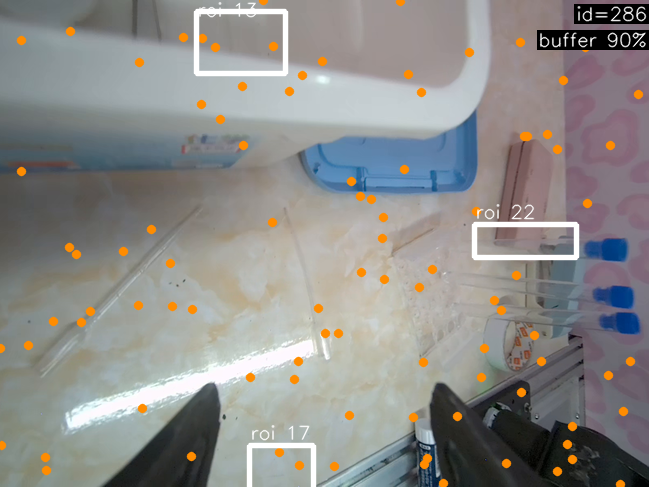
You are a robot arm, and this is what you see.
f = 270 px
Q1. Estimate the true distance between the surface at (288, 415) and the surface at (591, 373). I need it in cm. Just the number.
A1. 63.5

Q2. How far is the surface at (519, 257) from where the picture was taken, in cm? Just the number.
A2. 39.5

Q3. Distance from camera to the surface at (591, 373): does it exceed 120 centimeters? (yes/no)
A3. No

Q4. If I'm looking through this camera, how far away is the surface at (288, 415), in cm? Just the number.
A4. 25.1

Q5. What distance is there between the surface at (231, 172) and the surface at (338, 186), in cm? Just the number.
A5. 10.1

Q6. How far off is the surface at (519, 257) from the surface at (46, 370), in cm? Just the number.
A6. 51.3

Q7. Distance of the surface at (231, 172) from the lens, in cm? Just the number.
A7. 22.4

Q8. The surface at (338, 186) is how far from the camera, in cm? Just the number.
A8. 26.8

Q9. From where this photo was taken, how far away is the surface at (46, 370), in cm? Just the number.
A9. 17.2

